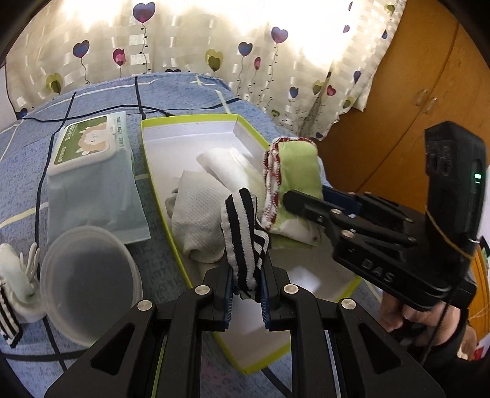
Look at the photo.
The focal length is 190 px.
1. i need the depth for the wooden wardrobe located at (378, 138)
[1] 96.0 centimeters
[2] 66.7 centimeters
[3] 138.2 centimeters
[2]
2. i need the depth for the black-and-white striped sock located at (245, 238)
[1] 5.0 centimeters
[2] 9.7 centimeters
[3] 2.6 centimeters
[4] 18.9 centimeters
[2]
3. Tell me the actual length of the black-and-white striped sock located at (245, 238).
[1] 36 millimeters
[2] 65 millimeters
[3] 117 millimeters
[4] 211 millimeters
[2]
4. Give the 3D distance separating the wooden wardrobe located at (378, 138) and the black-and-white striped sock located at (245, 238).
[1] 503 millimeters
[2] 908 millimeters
[2]
